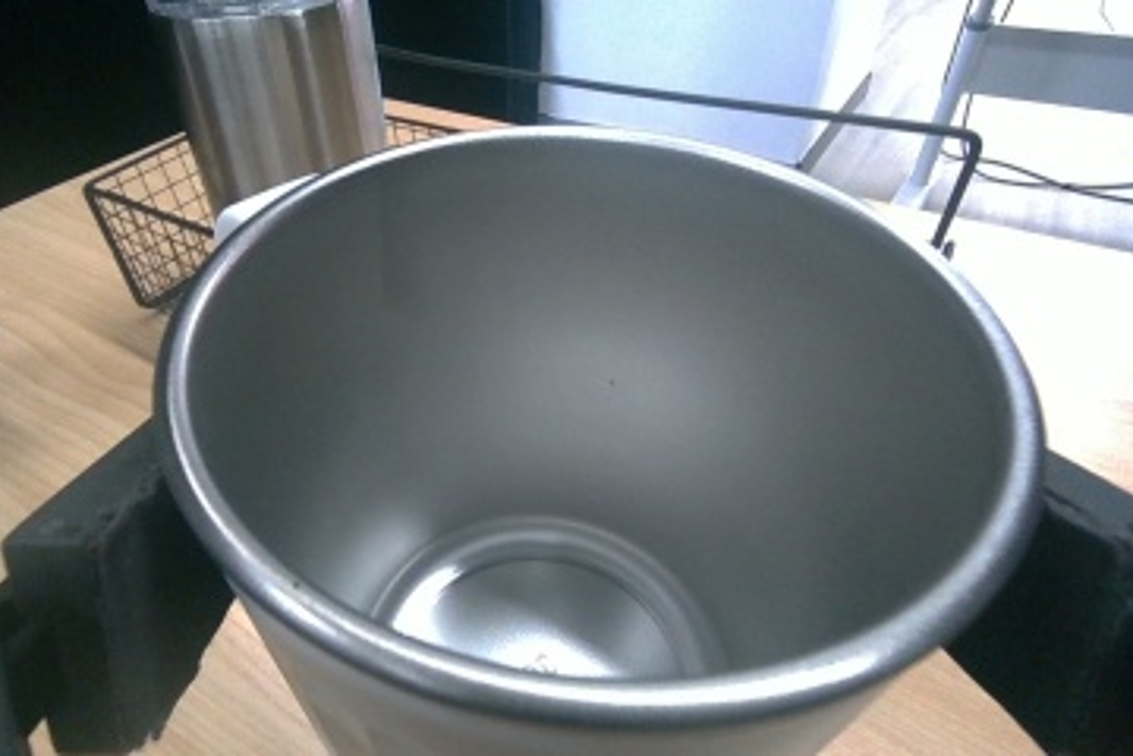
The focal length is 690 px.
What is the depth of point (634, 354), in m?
0.123
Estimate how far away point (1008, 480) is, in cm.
6.0
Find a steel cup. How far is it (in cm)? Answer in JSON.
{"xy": [605, 426], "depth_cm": 13.2}
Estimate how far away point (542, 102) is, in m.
2.041
